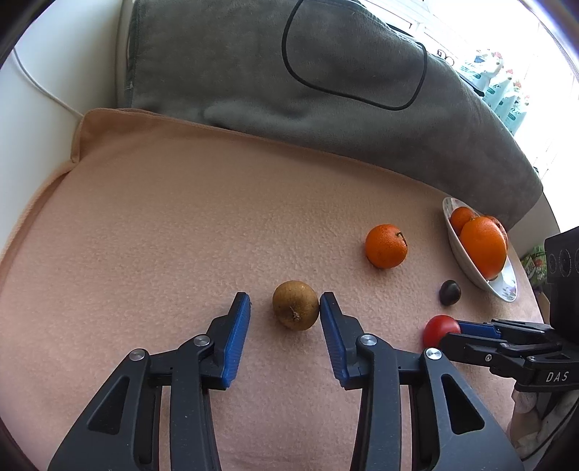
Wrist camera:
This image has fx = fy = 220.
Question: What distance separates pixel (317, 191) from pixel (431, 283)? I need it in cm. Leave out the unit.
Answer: 14.7

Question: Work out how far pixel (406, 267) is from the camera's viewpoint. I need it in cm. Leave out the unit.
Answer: 18.2

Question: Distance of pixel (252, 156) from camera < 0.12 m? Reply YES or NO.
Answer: NO.

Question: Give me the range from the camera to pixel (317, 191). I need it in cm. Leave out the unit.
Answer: 21.2

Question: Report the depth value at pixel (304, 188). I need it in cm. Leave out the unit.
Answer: 21.0

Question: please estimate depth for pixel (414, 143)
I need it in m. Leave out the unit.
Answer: 0.218

